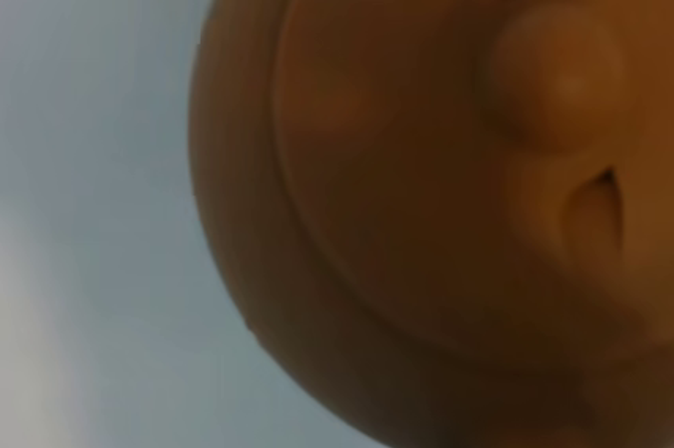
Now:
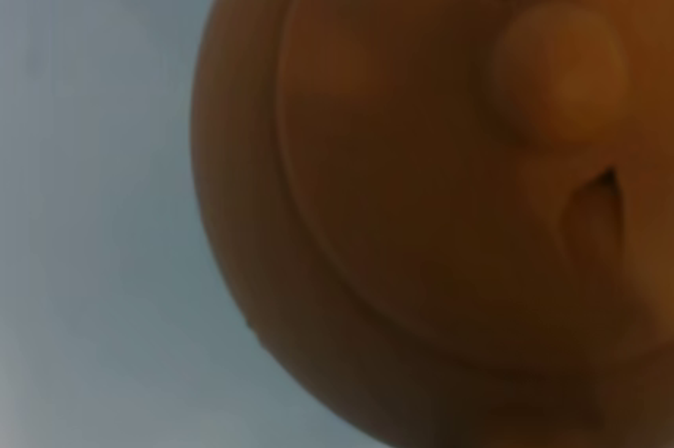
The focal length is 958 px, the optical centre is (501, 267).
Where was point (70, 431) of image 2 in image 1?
[66, 195]
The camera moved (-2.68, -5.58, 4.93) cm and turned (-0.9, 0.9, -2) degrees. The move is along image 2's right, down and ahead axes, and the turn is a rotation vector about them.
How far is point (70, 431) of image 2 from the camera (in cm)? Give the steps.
Match in image 1: (66, 195)
Lens distortion: small
Without the rotation = (66, 195) rotated by (0.9, -0.9, 2) degrees = (50, 164)
Disparity in y = 164 - 431 = -267 px
Pixels from centre = 164 - 267 = -103 px
Depth = (focal length * move down - pixels from centre * move ahead) / disparity = (958 * (-5.58) - (-103) * 4.93) / (-267) = (-5345.64 - (-507.79)) / (-267) = -4837.85 / (-267) = 18.1 cm
